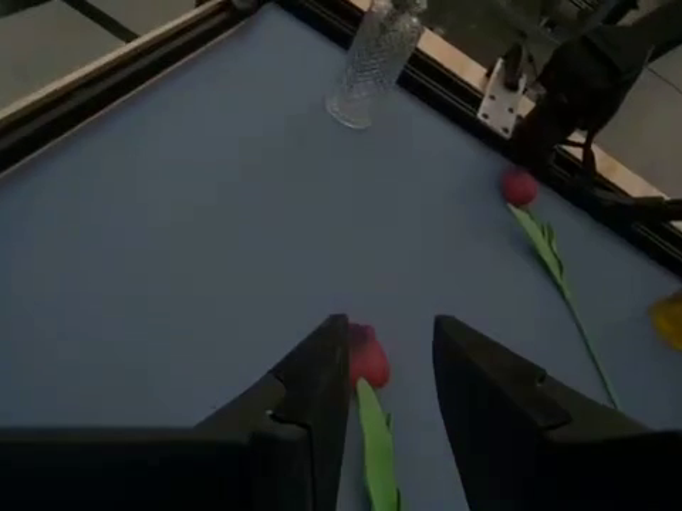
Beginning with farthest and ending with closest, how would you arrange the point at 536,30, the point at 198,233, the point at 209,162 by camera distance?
1. the point at 536,30
2. the point at 209,162
3. the point at 198,233

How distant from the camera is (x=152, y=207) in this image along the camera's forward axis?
0.34m

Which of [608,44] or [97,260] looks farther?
[608,44]

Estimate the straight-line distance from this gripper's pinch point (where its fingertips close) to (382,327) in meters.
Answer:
0.26

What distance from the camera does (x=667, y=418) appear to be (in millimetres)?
431

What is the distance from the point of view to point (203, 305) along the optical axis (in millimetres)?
315

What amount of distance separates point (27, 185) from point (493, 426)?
34.7 centimetres

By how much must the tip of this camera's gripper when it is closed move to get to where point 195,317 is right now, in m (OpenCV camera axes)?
(-0.110, 0.021, 0.200)

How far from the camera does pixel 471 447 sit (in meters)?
0.08

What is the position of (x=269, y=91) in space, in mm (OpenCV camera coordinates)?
(-71, -164, 463)

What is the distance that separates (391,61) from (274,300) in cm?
24.5

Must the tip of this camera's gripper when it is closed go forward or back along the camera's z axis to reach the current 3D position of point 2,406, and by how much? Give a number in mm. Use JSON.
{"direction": "forward", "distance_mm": 134}

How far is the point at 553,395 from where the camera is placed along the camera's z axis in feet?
0.21

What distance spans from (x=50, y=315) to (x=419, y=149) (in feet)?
1.25

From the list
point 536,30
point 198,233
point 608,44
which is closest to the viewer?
point 198,233

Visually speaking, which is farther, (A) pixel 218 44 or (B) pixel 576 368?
(A) pixel 218 44

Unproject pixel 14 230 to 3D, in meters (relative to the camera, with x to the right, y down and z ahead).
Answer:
(-0.206, -0.016, 0.294)

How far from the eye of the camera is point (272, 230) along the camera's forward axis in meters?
0.37

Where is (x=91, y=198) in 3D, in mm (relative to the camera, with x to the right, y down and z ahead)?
(-175, -40, 327)

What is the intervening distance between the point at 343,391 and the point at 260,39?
502 millimetres

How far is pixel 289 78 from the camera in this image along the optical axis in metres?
0.49

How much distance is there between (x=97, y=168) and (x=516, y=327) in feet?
1.22

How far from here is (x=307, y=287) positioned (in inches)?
13.99

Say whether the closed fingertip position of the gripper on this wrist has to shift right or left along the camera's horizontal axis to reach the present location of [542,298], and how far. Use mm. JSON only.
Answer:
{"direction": "right", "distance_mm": 189}

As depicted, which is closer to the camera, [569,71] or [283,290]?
[283,290]

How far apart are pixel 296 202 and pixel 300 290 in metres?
0.09

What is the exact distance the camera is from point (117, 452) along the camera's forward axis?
0.04m
